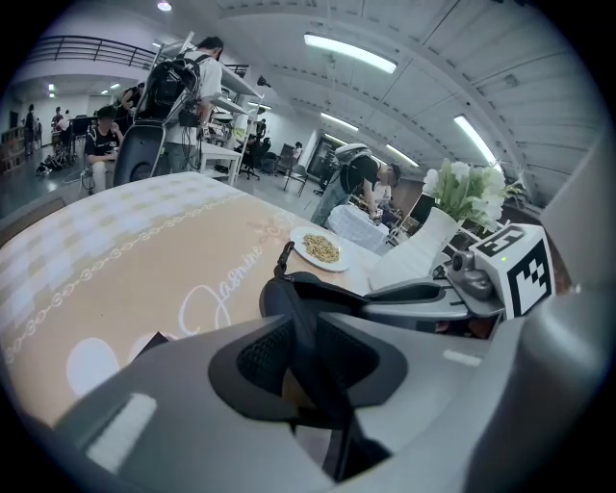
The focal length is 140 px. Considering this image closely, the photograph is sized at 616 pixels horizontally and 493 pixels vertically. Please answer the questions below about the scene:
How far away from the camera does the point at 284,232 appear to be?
319 millimetres

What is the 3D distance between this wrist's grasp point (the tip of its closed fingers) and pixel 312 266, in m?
0.152

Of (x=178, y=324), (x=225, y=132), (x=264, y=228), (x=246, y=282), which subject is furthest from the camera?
(x=225, y=132)

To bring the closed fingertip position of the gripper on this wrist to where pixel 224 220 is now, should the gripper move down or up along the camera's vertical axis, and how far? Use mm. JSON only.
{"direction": "up", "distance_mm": 98}

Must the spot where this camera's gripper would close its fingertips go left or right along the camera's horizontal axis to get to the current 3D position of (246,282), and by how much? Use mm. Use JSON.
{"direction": "left", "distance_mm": 82}

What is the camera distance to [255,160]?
3182mm

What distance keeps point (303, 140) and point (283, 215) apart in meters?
5.081

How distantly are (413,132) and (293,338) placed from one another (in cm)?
433.7

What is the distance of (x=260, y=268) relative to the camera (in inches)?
8.18

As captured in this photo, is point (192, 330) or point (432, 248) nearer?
point (192, 330)

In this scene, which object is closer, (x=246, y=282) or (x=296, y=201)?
(x=246, y=282)

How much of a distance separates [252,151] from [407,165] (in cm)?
499.7

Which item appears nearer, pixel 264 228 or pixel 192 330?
pixel 192 330

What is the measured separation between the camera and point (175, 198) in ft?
0.815

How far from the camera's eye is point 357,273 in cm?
30.6

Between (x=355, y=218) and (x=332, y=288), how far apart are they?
1671 mm

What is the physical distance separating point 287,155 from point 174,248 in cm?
495.9

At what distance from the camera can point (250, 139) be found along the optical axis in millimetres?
2826

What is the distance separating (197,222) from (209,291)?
14.7cm

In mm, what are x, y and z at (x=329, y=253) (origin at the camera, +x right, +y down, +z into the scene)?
(54, 24, 301)

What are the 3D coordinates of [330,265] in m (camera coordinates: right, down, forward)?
(0.052, 0.045, 0.277)

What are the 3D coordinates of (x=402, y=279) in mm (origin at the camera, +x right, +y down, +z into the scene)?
(175, 66, 222)

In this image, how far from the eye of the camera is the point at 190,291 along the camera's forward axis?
5.22 inches

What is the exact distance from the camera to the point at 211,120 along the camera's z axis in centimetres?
153.5

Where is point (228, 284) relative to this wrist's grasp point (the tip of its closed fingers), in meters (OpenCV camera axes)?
(-0.101, -0.001, 0.053)

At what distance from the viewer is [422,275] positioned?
19.7 centimetres

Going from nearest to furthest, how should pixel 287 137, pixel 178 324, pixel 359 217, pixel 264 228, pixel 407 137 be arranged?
1. pixel 178 324
2. pixel 264 228
3. pixel 359 217
4. pixel 407 137
5. pixel 287 137
